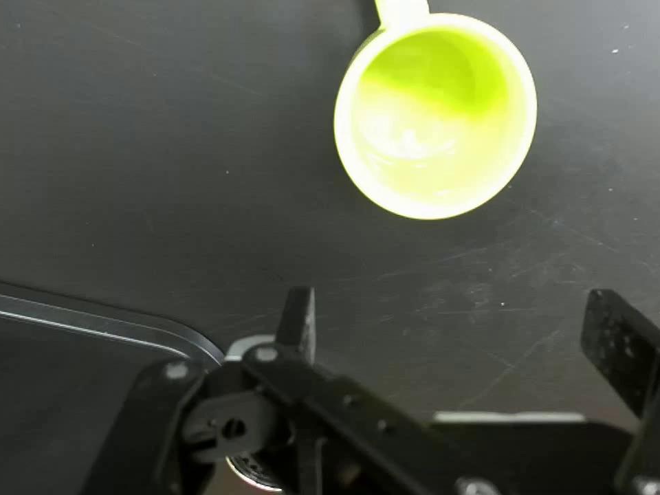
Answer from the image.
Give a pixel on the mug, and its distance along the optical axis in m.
(435,117), 0.30 m
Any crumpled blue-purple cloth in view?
No
